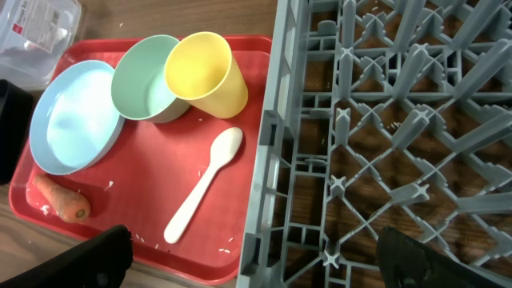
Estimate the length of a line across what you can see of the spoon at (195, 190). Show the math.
Physical span ≈ 15.8 cm
Opposite edges: (164, 238), (237, 128)
Span in pixels = √((237 - 164)² + (238 - 128)²) = 132 px
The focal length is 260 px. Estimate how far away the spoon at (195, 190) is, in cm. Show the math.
Distance = focal length · physical span / span in pixels = 260 · 15.8 / 132 = 31.1 cm
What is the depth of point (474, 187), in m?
0.235
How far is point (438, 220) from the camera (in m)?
0.233
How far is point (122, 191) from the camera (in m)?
0.352
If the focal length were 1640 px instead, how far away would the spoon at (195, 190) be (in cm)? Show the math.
Distance = focal length · physical span / span in pixels = 1640 · 15.8 / 132 = 196.3 cm
